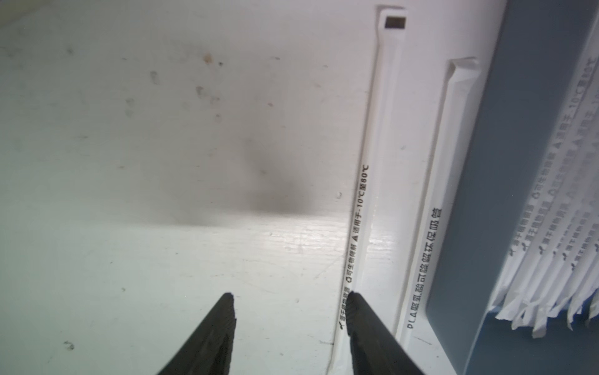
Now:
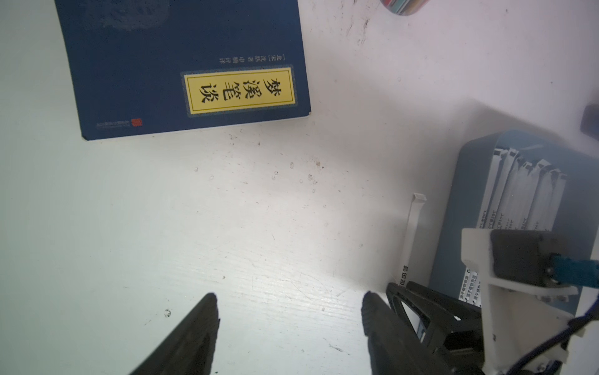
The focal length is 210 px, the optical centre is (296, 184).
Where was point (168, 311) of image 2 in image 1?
[68, 344]
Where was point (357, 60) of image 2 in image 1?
out of view
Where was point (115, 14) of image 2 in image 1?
out of view
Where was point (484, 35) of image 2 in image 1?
out of view
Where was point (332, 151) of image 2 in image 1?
[229, 21]
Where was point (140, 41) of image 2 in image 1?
out of view
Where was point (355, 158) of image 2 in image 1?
[284, 22]
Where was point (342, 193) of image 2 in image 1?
[277, 107]
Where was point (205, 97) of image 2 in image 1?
out of view
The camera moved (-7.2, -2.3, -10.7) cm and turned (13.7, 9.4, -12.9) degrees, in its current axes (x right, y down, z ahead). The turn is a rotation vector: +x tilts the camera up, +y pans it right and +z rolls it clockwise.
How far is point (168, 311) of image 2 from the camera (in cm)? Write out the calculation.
Same point in image 1: (68, 344)
Lens distortion: small, but non-square pixels can throw off triangulation
Depth by eye ~ 19.5 cm
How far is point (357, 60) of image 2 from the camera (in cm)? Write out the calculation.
Same point in image 1: out of view, so can't triangulate
Depth by eye ~ 21.4 cm
